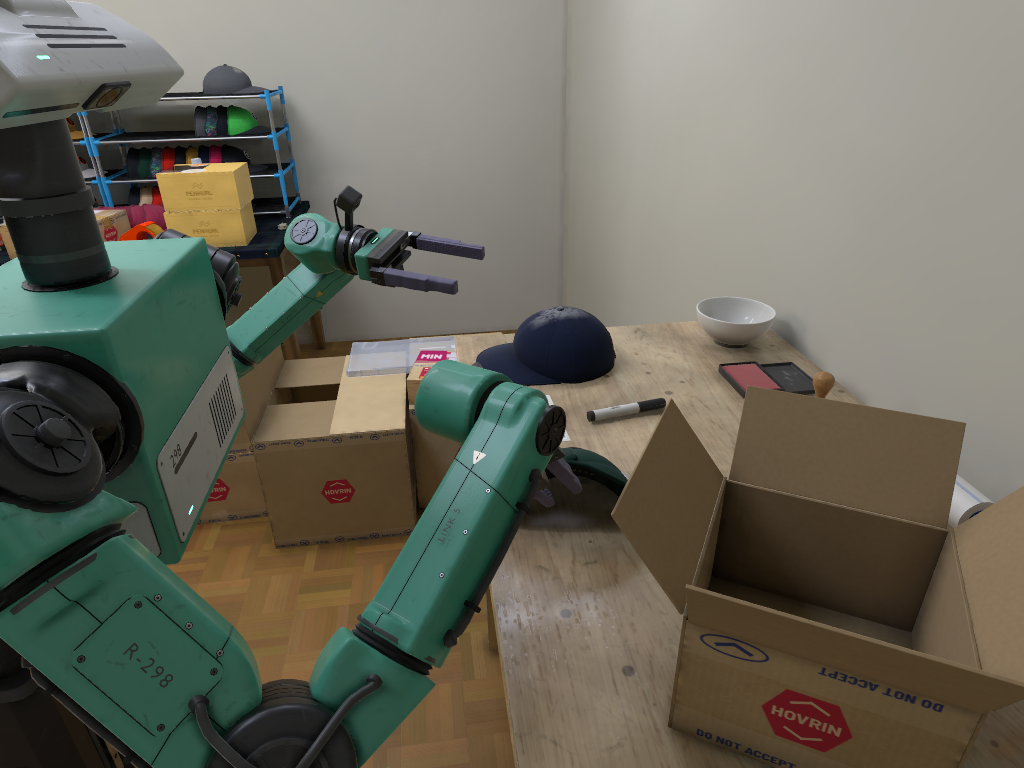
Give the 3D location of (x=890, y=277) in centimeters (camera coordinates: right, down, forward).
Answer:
(58.4, -16.4, 101.3)

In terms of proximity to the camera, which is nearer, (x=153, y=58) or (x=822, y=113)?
(x=153, y=58)

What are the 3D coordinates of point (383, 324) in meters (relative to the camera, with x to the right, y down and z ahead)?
(-0.686, -0.318, 3.509)

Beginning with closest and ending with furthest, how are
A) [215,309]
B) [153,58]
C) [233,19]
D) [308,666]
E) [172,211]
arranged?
[153,58]
[215,309]
[308,666]
[172,211]
[233,19]

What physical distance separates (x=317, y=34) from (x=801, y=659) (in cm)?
312.3

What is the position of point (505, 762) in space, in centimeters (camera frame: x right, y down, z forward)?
(-1.4, 83.0, 144.2)

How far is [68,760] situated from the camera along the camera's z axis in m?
0.68

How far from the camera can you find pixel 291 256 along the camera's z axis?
3.28m

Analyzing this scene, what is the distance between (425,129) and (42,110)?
2.86 m

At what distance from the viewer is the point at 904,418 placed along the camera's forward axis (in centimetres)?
63.2

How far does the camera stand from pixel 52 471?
381mm

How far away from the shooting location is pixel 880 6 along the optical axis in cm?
99.0

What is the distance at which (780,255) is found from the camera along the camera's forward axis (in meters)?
1.32

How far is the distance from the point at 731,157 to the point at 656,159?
0.51 meters

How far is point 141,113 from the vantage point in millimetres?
2911

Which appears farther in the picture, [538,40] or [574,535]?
[538,40]

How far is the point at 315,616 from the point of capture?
5.975 feet

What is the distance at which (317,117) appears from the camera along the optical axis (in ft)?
9.88

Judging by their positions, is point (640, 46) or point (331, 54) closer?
point (640, 46)

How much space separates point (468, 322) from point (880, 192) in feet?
8.77

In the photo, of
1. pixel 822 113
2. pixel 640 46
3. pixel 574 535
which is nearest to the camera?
pixel 574 535

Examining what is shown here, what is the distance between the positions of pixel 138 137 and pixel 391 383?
5.249ft

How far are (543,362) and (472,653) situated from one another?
922mm
